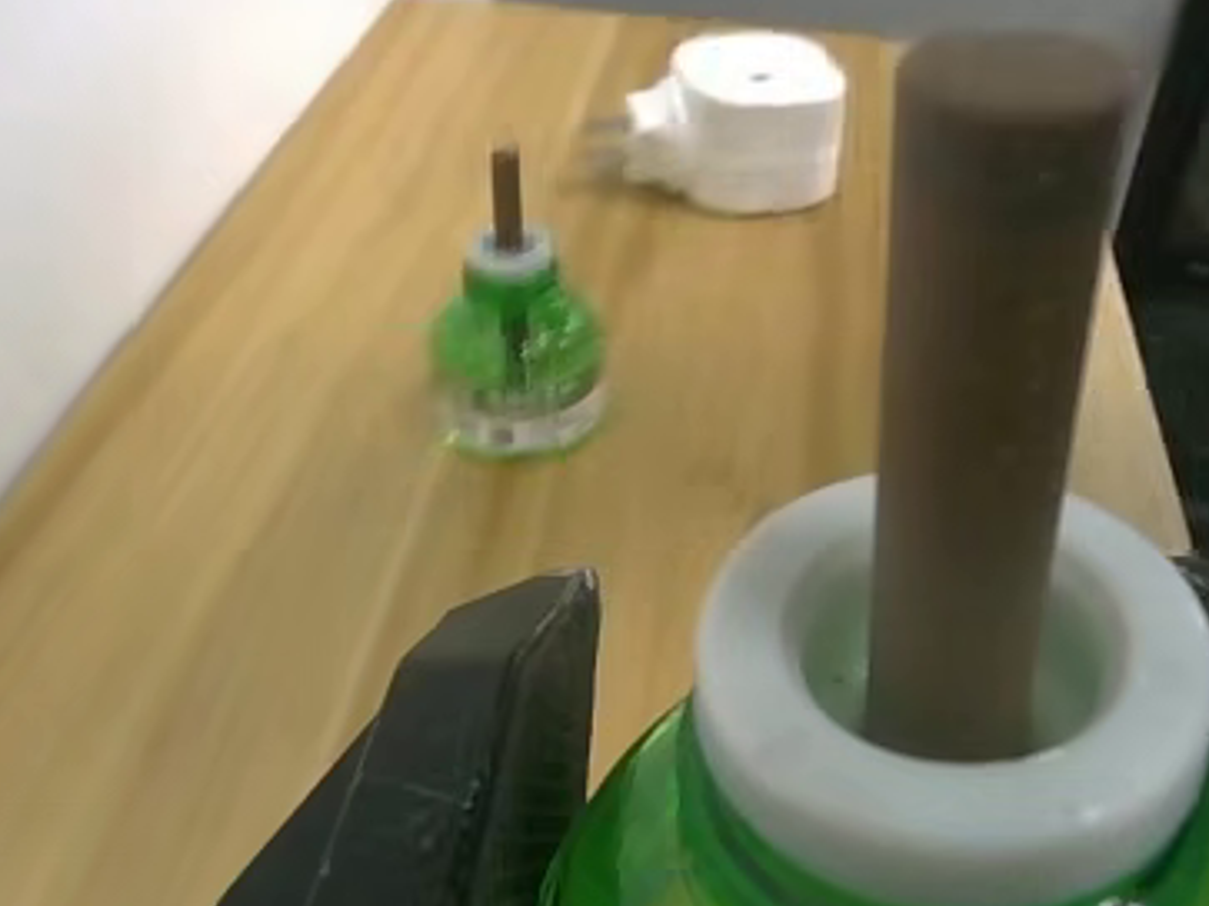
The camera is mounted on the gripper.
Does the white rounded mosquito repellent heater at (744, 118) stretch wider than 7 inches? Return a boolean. false
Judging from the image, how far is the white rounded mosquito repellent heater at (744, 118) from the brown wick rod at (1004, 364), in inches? 15.2 inches
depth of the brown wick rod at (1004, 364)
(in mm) 57 millimetres
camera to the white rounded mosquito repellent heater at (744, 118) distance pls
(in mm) 425 millimetres
